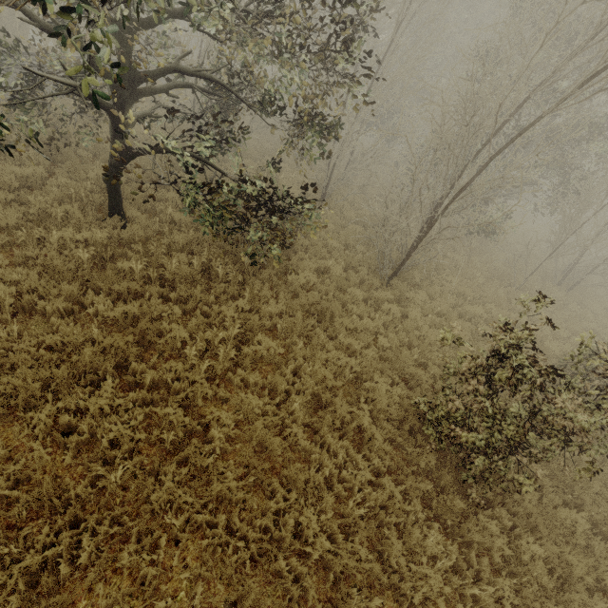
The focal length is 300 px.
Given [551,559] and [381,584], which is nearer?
[381,584]

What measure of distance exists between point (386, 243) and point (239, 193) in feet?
15.2

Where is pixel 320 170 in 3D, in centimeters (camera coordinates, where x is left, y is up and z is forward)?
(-100, 805, 1834)

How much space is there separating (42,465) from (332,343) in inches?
215

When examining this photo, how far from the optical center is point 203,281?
7500 mm

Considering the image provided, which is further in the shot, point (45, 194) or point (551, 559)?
point (45, 194)

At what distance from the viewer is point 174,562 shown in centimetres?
357

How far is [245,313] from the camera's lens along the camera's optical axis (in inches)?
278

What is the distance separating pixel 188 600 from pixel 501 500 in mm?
5616

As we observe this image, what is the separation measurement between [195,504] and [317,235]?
905cm

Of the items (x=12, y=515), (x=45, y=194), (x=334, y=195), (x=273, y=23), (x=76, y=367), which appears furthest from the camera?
(x=334, y=195)

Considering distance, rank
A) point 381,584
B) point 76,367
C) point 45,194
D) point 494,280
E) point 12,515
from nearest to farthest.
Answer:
point 12,515 < point 381,584 < point 76,367 < point 45,194 < point 494,280

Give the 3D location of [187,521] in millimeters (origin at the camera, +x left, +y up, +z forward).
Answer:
(1561, -2912, 4078)

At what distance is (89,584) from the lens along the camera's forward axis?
3.40 meters

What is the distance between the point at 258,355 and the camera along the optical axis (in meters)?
6.13

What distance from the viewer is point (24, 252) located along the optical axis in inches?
237

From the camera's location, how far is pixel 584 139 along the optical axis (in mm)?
11266

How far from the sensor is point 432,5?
12.9 metres

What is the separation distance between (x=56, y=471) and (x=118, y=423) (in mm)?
894

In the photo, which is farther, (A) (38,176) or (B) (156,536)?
(A) (38,176)

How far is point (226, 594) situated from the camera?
334cm

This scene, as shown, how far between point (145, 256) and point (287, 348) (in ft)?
13.5

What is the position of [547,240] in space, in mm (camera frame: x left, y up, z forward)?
(-12337, 3198, 15391)
